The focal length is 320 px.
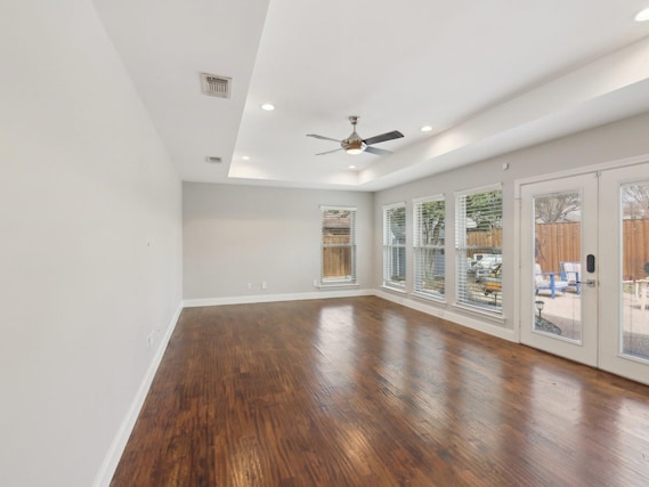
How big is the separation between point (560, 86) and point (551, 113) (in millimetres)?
231

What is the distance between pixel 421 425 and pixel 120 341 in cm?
219

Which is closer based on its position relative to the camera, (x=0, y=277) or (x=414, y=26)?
(x=0, y=277)

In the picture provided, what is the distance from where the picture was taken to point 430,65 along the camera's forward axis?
8.97ft

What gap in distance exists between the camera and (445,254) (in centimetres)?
545

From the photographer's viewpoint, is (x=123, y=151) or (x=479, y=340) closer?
(x=123, y=151)

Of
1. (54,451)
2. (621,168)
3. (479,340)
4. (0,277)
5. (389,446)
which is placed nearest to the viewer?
(0,277)

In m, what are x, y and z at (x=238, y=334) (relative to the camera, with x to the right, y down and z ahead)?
(-1.26, 1.34, 4.71)

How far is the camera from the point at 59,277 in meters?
1.34

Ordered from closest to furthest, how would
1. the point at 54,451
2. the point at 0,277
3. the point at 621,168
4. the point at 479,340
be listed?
the point at 0,277 < the point at 54,451 < the point at 621,168 < the point at 479,340

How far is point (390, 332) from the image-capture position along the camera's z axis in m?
4.71

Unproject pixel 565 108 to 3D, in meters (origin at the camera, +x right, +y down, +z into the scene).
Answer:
(2.19, -1.22, 2.87)

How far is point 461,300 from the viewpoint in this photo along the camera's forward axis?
5.18 meters

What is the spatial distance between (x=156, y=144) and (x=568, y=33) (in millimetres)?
3872

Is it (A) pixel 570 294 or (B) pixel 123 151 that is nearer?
(B) pixel 123 151

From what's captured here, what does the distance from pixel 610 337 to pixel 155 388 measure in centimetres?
451

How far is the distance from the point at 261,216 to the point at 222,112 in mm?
4120

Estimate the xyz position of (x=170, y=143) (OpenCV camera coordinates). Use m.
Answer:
(-1.90, -1.24, 3.97)

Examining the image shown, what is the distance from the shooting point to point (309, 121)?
398 cm

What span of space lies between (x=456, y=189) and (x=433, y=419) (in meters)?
3.79

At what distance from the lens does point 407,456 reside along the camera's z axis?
2.00 metres

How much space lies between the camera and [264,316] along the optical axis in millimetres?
5780

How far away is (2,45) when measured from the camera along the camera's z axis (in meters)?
0.98
